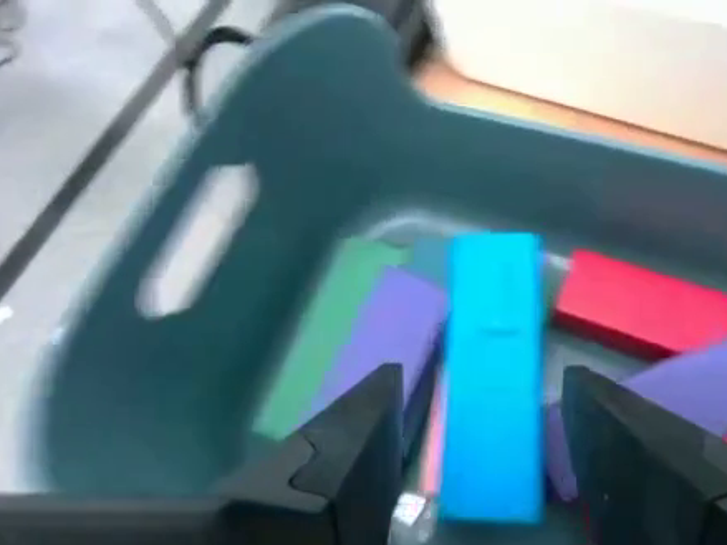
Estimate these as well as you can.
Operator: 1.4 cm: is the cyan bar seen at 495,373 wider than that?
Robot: yes
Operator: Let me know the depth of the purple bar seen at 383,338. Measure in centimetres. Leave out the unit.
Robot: 15.2
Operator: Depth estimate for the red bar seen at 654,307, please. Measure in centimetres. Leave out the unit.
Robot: 16.3
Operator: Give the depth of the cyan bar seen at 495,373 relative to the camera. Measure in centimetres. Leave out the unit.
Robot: 13.2
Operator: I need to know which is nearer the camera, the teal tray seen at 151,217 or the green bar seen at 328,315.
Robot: teal tray
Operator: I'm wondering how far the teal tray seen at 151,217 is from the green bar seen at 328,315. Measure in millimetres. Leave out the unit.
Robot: 64
